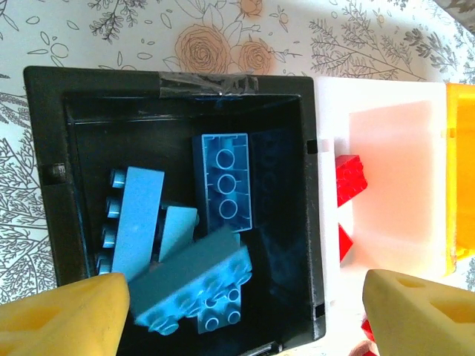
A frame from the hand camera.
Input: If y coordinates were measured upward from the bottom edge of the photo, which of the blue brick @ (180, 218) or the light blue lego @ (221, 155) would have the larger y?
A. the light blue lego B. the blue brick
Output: A
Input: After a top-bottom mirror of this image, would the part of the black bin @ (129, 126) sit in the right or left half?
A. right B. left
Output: B
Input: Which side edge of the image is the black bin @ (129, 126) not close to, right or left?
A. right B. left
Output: A
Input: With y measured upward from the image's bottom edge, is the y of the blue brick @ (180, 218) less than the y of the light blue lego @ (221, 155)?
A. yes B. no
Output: A
